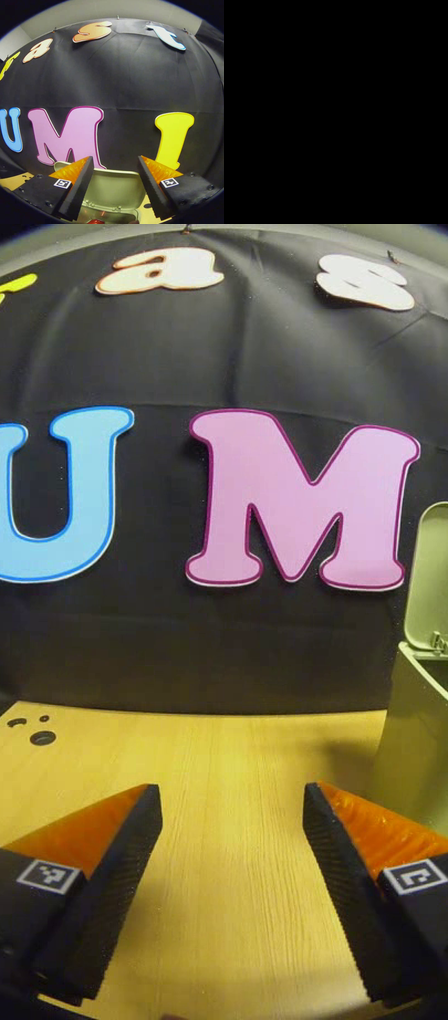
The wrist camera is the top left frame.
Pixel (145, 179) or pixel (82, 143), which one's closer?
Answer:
pixel (145, 179)
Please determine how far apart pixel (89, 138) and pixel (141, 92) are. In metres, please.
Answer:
0.235
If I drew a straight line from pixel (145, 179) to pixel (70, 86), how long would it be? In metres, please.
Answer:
0.356
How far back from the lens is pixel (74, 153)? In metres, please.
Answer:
0.315
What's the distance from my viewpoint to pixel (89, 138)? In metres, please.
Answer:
0.309
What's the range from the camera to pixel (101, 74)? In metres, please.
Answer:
0.316
